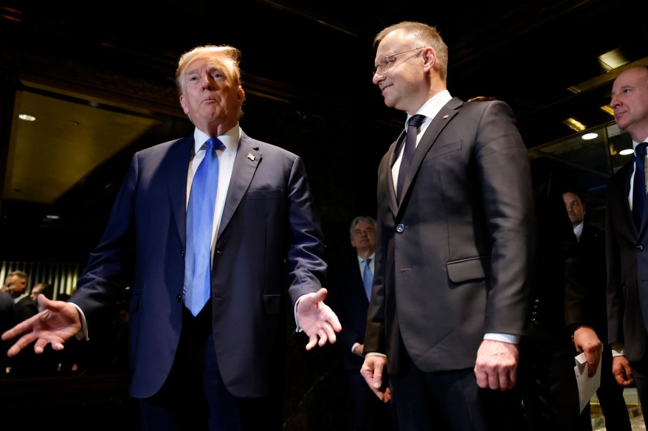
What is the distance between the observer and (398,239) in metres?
1.54

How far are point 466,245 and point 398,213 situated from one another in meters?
0.23

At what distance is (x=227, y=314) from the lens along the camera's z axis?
1.50m

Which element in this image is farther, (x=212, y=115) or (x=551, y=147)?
(x=551, y=147)

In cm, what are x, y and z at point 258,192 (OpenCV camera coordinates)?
(-21, -8, 170)

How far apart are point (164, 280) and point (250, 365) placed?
0.37m

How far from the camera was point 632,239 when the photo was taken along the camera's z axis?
82.0 inches

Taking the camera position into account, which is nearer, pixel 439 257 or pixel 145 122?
pixel 439 257

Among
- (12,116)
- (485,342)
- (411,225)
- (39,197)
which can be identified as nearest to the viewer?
(485,342)

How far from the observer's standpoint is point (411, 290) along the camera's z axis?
4.77ft

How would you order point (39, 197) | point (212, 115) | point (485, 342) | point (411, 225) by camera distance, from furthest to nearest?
point (39, 197) → point (212, 115) → point (411, 225) → point (485, 342)

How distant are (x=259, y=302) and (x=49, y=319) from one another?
0.57m

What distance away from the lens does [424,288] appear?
1.43 meters

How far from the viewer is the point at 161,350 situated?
4.81ft

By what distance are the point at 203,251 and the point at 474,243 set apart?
799mm

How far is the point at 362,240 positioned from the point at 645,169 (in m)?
2.19

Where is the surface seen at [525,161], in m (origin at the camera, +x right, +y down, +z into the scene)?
(0.57, -0.15, 1.47)

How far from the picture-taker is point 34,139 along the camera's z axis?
4369 mm

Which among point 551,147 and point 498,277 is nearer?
point 498,277

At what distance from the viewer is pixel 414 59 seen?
1826 mm

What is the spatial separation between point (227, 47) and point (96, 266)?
0.95m

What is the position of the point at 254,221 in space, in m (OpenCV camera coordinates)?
(-0.22, 0.02, 1.66)

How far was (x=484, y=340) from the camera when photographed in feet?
4.20
